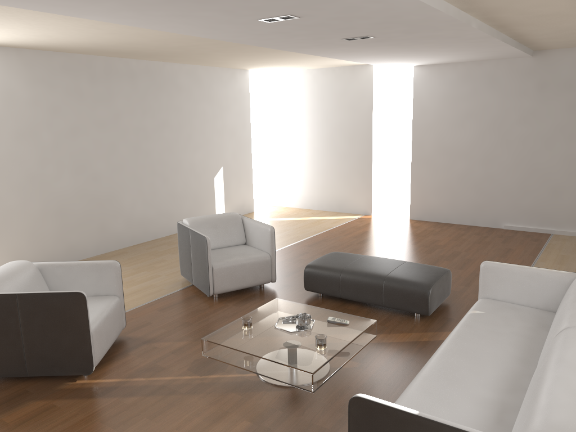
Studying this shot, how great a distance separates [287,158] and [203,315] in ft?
18.1

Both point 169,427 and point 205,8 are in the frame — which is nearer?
point 169,427

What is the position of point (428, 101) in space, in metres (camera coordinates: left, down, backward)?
(-2.24, -1.83, -7.95)

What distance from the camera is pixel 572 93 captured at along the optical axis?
6833 mm

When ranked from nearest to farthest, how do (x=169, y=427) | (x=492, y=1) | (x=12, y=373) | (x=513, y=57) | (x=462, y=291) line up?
(x=169, y=427) → (x=12, y=373) → (x=492, y=1) → (x=462, y=291) → (x=513, y=57)

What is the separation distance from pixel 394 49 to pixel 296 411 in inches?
172

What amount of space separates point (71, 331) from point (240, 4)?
2472 mm

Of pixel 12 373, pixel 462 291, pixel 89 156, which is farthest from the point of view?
pixel 89 156

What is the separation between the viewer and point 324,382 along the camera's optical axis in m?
3.07

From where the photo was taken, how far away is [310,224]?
8288mm

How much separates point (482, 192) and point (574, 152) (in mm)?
1348

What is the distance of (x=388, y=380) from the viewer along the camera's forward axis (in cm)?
340

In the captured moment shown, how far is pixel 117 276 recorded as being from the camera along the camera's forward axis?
13.3ft

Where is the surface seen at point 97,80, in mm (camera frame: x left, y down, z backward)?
(2466, -1754, -6442)

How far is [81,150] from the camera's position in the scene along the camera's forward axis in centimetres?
636

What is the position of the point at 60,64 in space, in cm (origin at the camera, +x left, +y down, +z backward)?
(274, -182, -602)

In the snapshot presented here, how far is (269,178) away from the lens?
1000 cm

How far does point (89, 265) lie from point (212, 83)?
492cm

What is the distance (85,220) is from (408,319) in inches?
171

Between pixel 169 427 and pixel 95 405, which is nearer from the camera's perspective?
pixel 169 427

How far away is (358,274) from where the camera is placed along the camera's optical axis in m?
4.64

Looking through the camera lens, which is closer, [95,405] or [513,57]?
[95,405]

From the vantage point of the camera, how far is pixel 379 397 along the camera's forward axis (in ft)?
10.5
